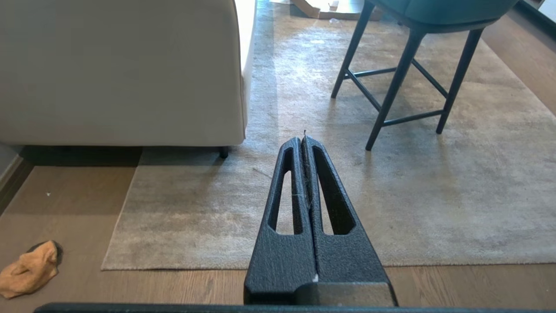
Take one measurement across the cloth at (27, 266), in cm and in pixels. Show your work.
True size ≈ 11.4 cm
Edge pixels: (20, 255), (41, 287)
Size in pixels = √((41 - 20)² + (287 - 255)²) = 38 px
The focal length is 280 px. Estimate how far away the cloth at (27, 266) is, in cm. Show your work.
Depth = focal length · true size / size in pixels = 280 · 11.4 / 38 = 84.0 cm
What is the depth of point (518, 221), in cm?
103.6
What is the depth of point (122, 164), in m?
1.12
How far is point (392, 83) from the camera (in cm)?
102.7
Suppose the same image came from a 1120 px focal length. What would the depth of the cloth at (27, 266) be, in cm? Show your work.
Depth = focal length · true size / size in pixels = 1120 · 11.4 / 38 = 336.0 cm
